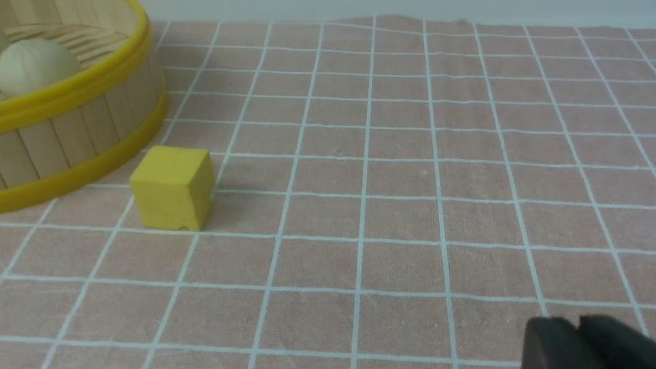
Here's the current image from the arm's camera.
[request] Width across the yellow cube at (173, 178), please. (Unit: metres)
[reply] 0.047 metres
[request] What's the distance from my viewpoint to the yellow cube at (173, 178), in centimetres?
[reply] 31.8 centimetres
